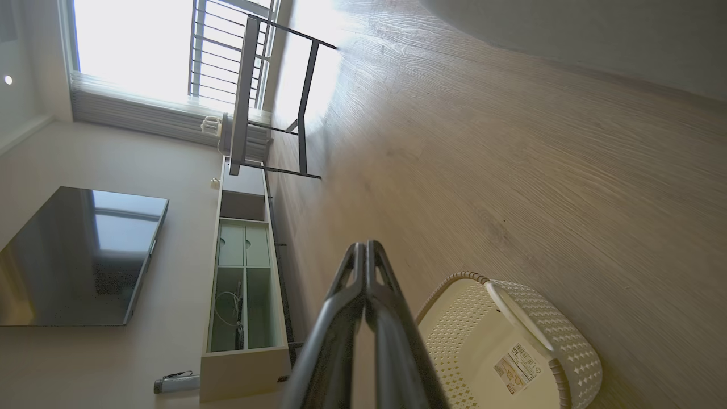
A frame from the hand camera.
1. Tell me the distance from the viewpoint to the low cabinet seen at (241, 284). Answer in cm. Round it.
164 cm
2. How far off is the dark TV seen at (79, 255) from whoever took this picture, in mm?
1571 mm
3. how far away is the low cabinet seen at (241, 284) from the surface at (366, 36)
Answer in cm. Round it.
147 cm
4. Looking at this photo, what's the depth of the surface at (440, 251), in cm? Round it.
67 cm
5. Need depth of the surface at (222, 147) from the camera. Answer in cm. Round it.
305 cm
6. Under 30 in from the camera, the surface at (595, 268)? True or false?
True
